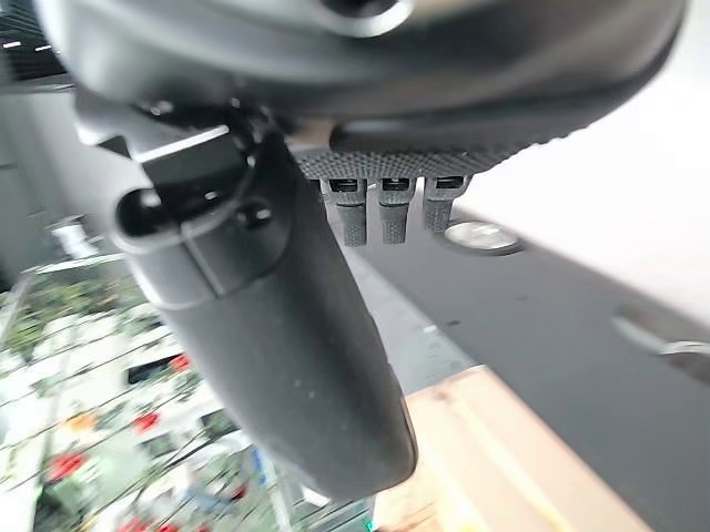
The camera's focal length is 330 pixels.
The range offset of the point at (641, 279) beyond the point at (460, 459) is 22 centimeters.
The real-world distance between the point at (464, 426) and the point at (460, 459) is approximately 4 centimeters.
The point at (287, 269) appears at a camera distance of 6 centimeters.
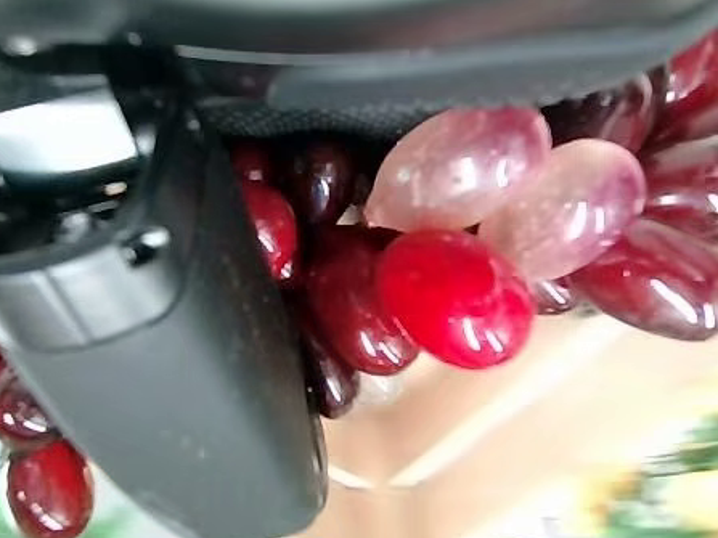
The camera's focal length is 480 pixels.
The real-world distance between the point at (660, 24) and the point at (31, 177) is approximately 7 centimeters.
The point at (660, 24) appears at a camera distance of 5 centimeters.
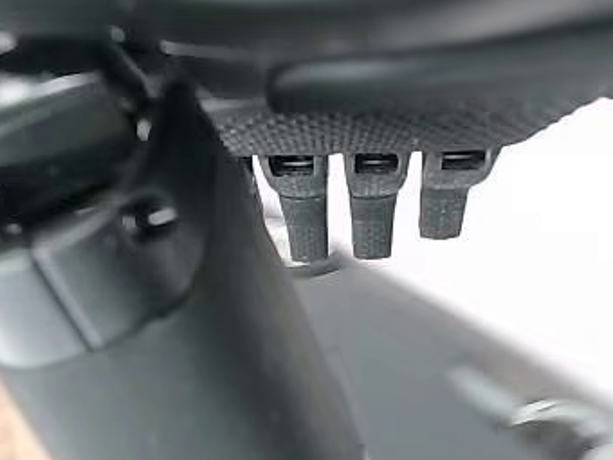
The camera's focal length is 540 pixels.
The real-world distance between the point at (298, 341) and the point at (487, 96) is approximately 4 centimeters.
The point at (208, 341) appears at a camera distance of 6 centimeters.
